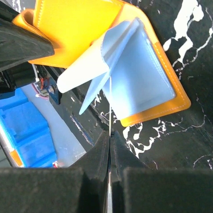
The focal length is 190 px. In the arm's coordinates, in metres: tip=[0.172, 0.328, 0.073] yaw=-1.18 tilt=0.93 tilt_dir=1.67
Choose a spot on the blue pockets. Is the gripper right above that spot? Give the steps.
Blue pockets: pixel (137, 76)
Spot straight below the gripper: (156, 107)
Offset right in the picture ≈ -0.023 m
Offset up in the picture ≈ 0.023 m
Picture right, in the arm's axes = (cos(yaw), sin(yaw)) = (cos(-1.18), sin(-1.18)) = (0.381, -0.925)
Picture up, in the arm's axes = (-sin(yaw), cos(yaw)) = (0.925, 0.381)
Move = offset right * picture right + offset up * picture up = -0.023 * (0.381, -0.925) + 0.023 * (0.925, 0.381) = (0.013, 0.030) m
New position = tip + move = (0.172, 0.328) + (0.013, 0.030) = (0.185, 0.358) m
Length of the move = sqrt(0.013^2 + 0.030^2) = 0.033 m
Lined up (within 0.02 m)? 0.033 >= 0.02, so no
